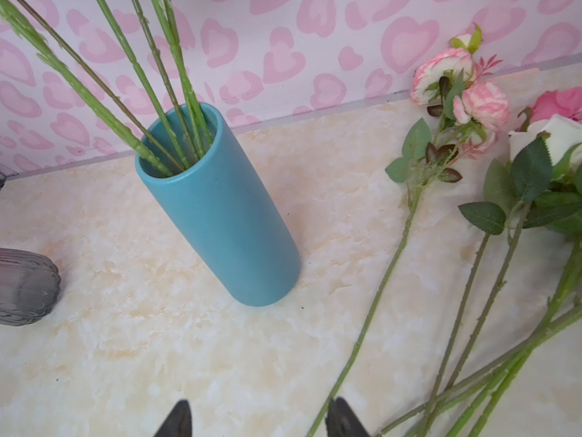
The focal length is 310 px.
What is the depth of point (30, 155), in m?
0.679
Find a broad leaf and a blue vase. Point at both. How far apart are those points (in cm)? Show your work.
Broad leaf: pixel (532, 164), depth ≈ 29.6 cm
Blue vase: pixel (215, 200), depth ≈ 21.8 cm
Gap in the image plane ≈ 29.9 cm
Depth gap = 29.6 - 21.8 = 7.8 cm
Distance = sqrt(gap in the image plane^2 + depth gap^2) = sqrt(29.9^2 + 7.8^2) = 30.9 cm
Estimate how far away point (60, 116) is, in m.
0.587
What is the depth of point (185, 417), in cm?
8.6
